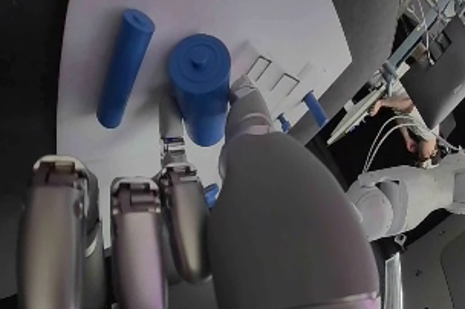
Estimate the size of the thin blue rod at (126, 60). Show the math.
True span: about 4.9 cm
Opposite edges: (108, 128), (140, 13)
Apparent span = sqrt((140 - 108)^2 + (128 - 13)^2) = 119 px
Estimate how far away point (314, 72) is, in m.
0.230
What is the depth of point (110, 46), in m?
0.083
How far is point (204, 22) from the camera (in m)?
0.104
